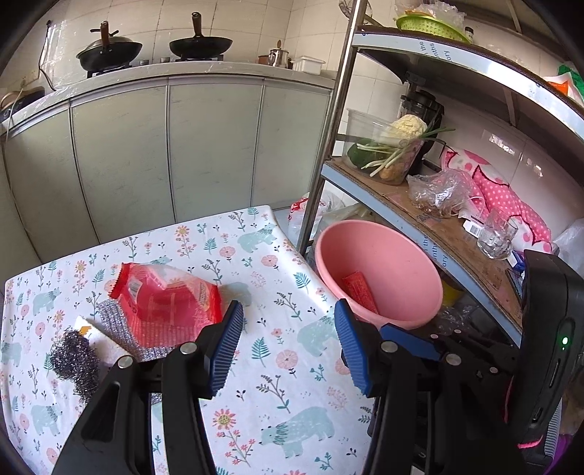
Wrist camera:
- How far from the camera would you say the spot at (x=362, y=154) is?
- It's about 51.1 centimeters away.
- How far is the spot at (x=316, y=201) from me, looking through this camera?
- Looks like 68.9 centimeters.
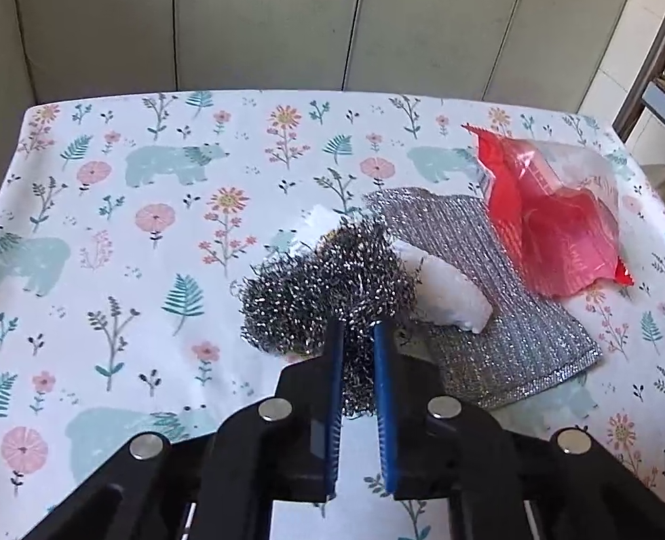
- How far from the camera would you say the spot at (x=106, y=263) is?
- It's about 18.7 centimeters away.
- How far is the spot at (x=288, y=363) from me, looking through this camera?
- Looks like 17.2 centimeters.
